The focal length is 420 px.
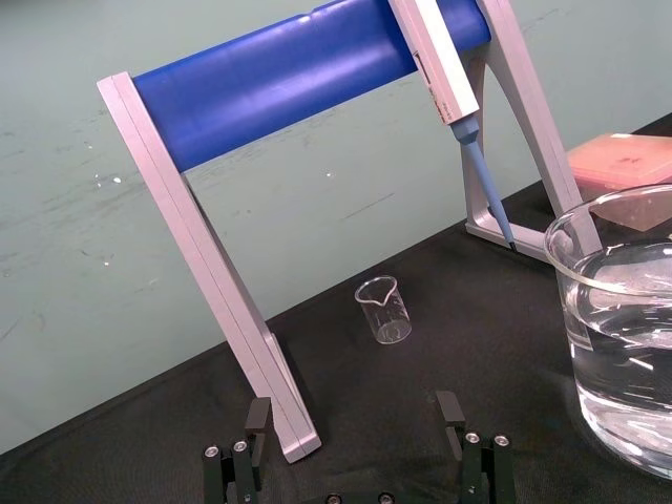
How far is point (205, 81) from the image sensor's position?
25.3cm

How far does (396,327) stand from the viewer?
351 millimetres

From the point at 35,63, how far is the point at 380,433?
23.15 inches

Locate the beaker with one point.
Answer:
(620, 336)

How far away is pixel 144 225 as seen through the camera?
2.104 ft

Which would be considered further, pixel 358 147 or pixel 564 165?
pixel 358 147

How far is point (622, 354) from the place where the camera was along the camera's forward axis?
7.05 inches

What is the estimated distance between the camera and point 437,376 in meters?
0.310

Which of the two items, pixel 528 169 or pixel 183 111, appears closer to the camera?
pixel 183 111

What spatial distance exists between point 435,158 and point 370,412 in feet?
1.814

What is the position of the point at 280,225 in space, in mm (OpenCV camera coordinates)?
(-101, -46, 717)

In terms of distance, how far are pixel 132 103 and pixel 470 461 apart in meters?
0.251

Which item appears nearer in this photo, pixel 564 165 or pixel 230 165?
pixel 564 165

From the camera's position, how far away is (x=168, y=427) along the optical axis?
36.7 centimetres

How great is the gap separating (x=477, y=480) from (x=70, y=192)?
2.109 ft

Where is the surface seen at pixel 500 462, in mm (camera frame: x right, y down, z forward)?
(56, 73, 144)

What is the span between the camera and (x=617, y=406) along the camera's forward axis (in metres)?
0.202

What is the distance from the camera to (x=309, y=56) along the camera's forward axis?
10.53 inches
